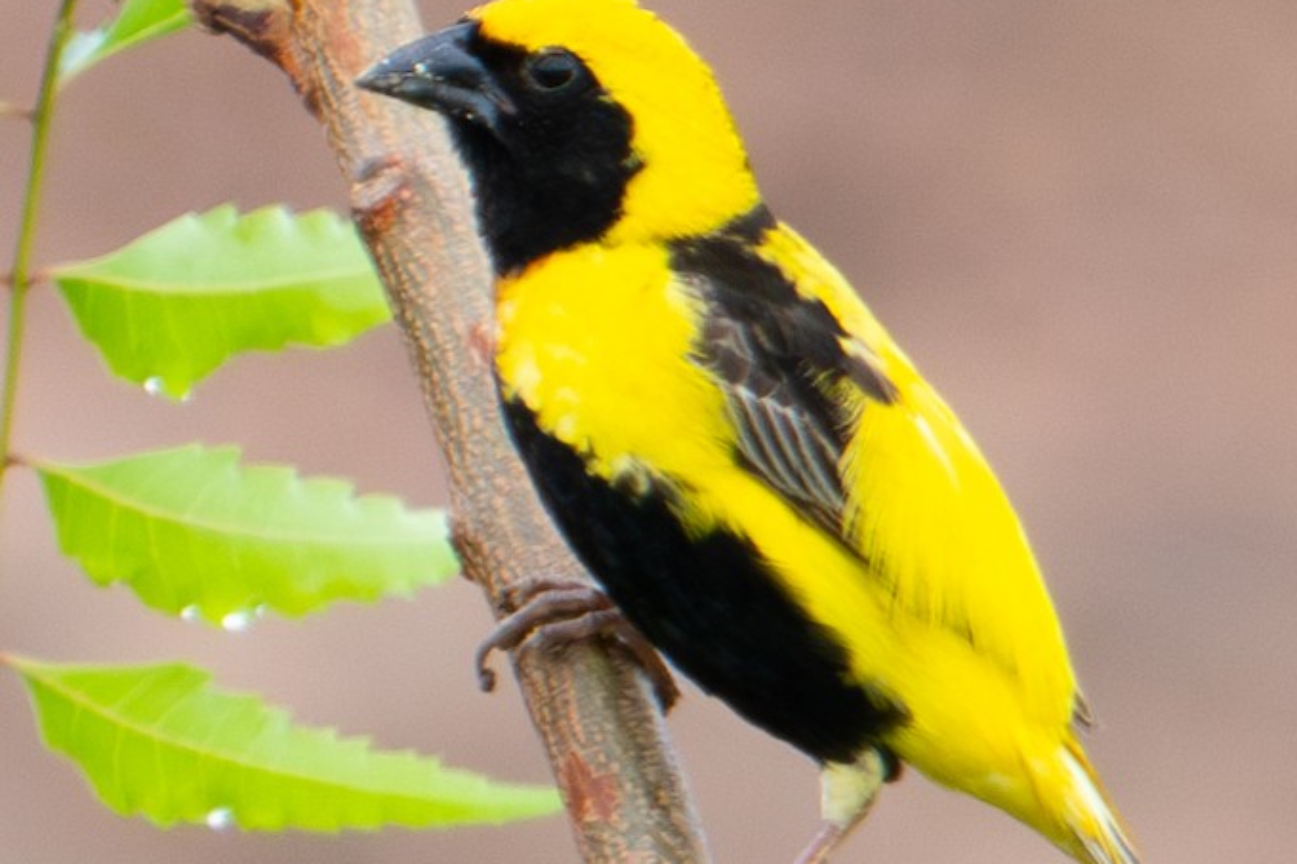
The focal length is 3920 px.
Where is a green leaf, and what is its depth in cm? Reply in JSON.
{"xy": [239, 533], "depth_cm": 36.5}
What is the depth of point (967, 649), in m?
0.418
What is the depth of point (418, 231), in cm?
37.4
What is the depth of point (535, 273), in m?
0.421
